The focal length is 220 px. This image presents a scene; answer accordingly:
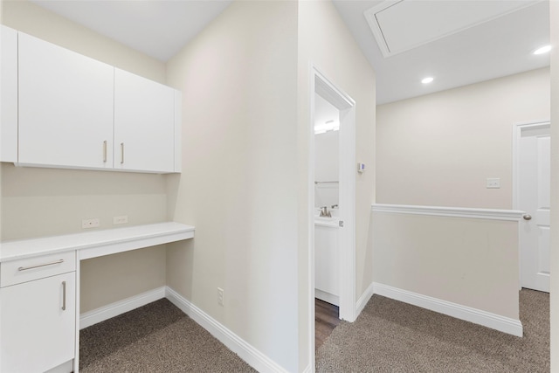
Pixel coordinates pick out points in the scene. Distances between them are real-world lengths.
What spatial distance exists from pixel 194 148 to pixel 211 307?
1408 mm

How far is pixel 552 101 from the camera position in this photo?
890mm

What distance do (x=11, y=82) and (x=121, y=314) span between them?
79.8 inches

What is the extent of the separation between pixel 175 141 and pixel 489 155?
12.8ft

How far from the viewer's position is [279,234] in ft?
4.58

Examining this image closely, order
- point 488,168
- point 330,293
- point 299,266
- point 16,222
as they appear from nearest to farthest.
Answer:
point 299,266, point 16,222, point 330,293, point 488,168

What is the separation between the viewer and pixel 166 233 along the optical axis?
189cm

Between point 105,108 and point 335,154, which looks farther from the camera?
point 335,154

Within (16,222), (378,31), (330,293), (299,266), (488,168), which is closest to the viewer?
(299,266)

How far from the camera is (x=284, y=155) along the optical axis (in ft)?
4.50

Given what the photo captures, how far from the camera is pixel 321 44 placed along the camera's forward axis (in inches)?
61.4

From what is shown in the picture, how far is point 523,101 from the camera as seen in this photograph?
8.75ft

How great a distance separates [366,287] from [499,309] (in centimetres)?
107

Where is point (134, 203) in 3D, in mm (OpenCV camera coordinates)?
(-1461, 175, 2201)

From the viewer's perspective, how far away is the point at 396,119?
3678 millimetres

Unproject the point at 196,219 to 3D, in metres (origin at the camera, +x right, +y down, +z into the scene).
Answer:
(-0.78, 0.31, 2.05)

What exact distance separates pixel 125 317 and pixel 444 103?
473 cm

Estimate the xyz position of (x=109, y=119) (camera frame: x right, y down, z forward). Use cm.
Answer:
(-141, -56, 182)

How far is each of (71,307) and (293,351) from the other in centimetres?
145

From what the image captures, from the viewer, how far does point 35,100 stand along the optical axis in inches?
59.5

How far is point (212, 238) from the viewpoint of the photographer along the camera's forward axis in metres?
1.86

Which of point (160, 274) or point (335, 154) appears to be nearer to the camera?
point (160, 274)
